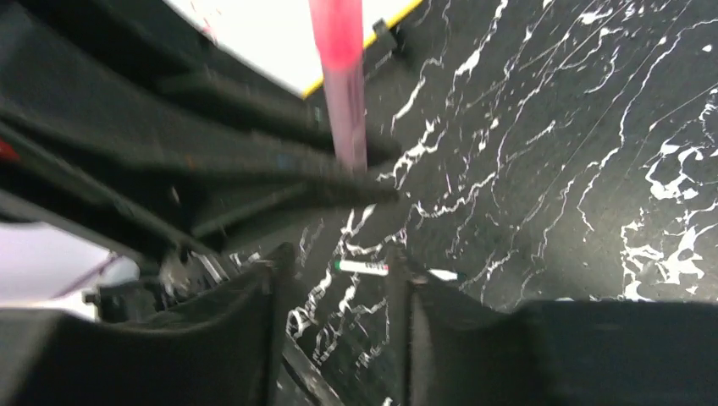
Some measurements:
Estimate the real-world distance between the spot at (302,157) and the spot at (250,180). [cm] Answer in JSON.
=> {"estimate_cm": 1.9}
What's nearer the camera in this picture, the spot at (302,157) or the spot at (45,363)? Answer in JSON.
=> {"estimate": "spot at (45,363)"}
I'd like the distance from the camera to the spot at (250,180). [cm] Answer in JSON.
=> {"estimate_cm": 12.2}
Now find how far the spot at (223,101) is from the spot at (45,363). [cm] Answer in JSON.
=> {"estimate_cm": 9.7}
